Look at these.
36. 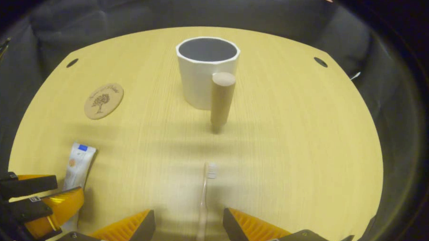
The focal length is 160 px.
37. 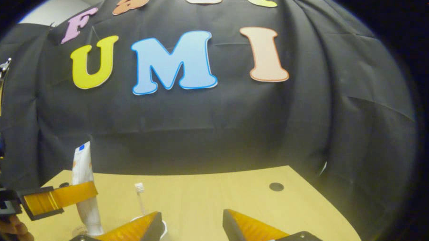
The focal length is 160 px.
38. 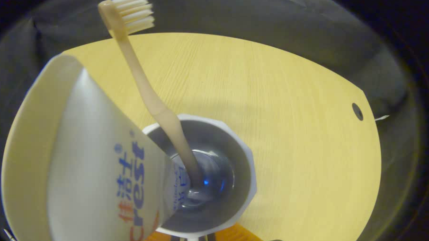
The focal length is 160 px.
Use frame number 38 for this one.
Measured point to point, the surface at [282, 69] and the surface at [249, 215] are 0.334 m apart.
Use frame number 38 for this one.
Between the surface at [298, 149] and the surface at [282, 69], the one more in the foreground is the surface at [298, 149].
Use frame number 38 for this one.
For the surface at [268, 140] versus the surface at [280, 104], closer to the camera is the surface at [268, 140].
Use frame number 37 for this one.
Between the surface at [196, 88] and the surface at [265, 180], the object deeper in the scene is the surface at [196, 88].
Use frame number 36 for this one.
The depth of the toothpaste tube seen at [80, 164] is 0.158 m.
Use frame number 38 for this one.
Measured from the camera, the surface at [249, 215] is 0.166 m away.
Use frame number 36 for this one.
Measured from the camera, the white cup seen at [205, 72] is 0.179 m away.
